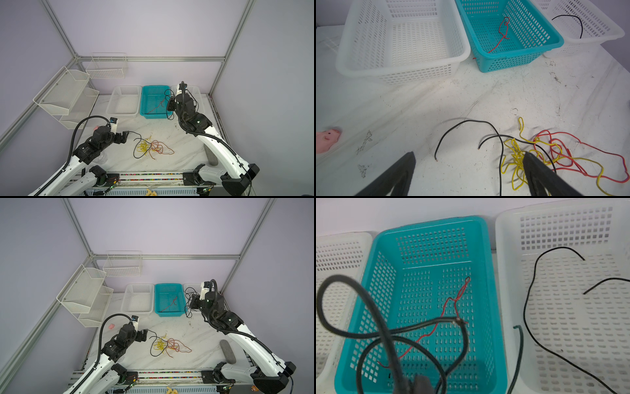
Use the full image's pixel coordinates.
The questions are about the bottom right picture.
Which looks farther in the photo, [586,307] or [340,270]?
[340,270]

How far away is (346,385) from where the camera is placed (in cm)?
40.2

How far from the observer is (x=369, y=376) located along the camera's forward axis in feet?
1.53

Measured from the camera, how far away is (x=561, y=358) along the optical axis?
486 millimetres

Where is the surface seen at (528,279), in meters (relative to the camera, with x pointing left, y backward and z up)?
(-0.109, -0.578, 0.038)

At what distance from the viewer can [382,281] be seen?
552 mm

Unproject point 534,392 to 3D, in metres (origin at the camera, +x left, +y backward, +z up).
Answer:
(-0.069, -0.372, -0.107)

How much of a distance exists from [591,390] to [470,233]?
32.4cm

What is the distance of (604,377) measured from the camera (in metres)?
0.47

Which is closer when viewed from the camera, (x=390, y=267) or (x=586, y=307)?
(x=586, y=307)

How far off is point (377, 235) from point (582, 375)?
46.2 centimetres

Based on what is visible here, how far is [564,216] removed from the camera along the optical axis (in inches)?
21.79

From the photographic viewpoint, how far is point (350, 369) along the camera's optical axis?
0.42 m

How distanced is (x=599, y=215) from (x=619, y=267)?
0.330 ft

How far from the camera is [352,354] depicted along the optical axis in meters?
0.43

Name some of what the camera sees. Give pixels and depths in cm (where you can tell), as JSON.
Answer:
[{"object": "dangling black cable", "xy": [385, 335]}, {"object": "teal basket", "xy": [435, 226], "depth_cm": 56.1}]

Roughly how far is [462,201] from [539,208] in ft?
0.52

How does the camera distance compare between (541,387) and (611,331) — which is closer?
(541,387)
